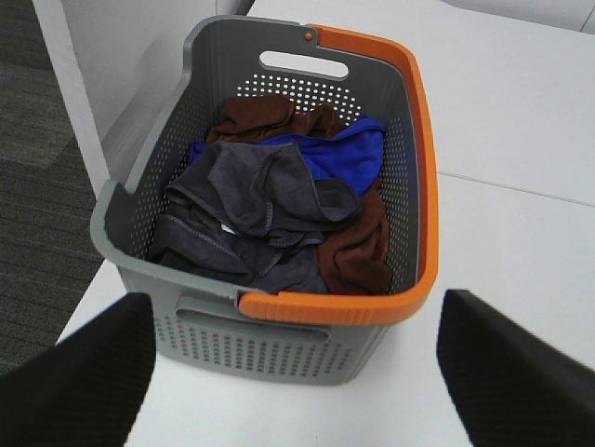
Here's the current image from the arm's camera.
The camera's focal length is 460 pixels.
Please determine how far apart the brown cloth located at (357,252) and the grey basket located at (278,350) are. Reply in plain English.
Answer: From the brown cloth located at (357,252) to the grey basket located at (278,350) it is 12.2 centimetres.
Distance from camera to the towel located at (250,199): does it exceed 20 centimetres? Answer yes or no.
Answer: yes
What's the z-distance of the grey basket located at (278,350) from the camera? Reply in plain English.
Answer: The grey basket located at (278,350) is at a depth of 39.3 centimetres.
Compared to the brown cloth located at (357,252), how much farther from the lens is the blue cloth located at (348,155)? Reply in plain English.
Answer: The blue cloth located at (348,155) sits deeper in the scene than the brown cloth located at (357,252), by 13.5 centimetres.
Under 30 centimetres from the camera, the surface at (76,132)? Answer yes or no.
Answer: no
